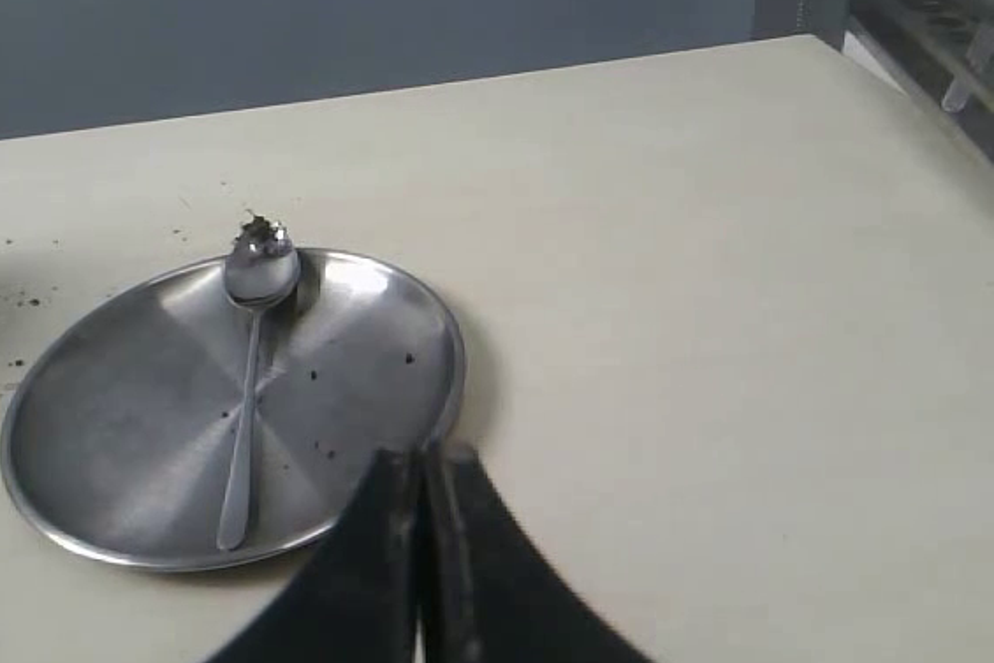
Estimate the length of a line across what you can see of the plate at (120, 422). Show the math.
Physical span ~ 20.4 cm
Edge pixels: (9, 490), (458, 329)
Span in pixels = sqrt((458 - 9)**2 + (490 - 329)**2) = 477 px
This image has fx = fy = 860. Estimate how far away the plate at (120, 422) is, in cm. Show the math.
Distance from the camera = focal length * physical span / span in pixels = 860 * 20.4 / 477 = 36.8 cm
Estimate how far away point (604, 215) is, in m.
0.52
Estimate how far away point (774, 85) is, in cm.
63.4
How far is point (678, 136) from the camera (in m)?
0.59
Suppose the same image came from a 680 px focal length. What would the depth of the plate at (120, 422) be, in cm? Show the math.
Distance from the camera = focal length * physical span / span in pixels = 680 * 20.4 / 477 = 29.1 cm
